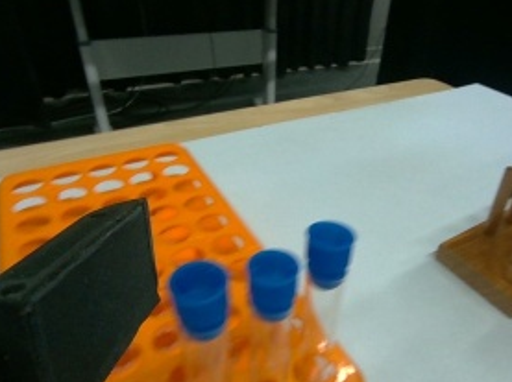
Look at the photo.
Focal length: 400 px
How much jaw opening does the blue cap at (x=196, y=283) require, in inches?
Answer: It's about 0.5 inches across.
